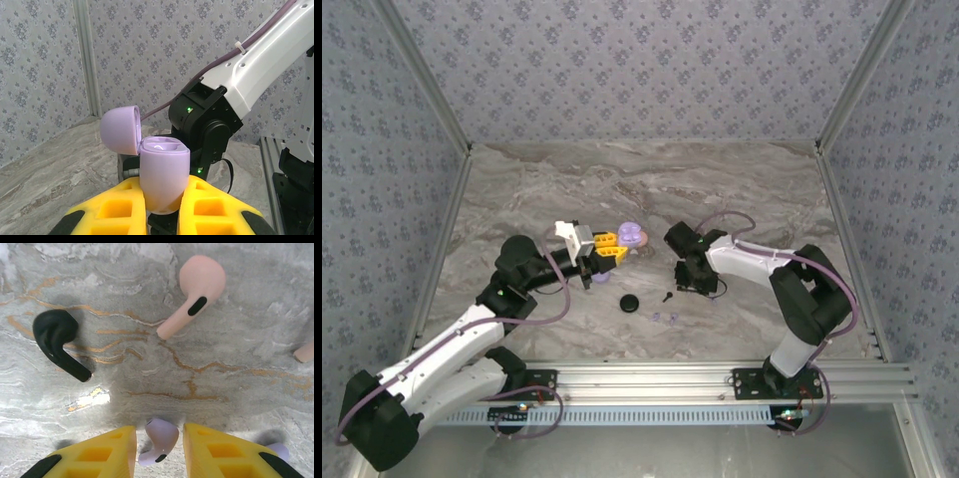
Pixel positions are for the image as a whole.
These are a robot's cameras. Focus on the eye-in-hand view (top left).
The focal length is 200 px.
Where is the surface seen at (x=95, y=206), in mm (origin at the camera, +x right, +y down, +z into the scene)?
(-20, 30, 64)

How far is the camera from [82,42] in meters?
0.801

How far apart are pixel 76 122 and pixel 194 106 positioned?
0.750 m

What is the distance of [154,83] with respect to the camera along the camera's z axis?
788 millimetres

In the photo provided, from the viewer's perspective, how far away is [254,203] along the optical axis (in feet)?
1.466

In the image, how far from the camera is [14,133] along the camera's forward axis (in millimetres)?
593

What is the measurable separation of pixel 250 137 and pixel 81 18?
0.797 meters

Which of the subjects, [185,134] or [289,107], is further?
[289,107]

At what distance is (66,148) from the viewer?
638mm

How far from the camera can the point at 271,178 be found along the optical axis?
1.688ft

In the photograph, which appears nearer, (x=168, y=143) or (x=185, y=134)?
(x=168, y=143)

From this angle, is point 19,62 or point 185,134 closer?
point 185,134

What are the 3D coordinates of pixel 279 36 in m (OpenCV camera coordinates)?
(0.133, -0.087, 0.210)

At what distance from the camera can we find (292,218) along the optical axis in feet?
1.310

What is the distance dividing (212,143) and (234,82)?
0.226 ft

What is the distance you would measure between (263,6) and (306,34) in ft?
1.449

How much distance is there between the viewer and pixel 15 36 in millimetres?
560

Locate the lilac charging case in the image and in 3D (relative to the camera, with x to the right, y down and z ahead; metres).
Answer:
[164,164], at (0.003, 0.017, 0.071)
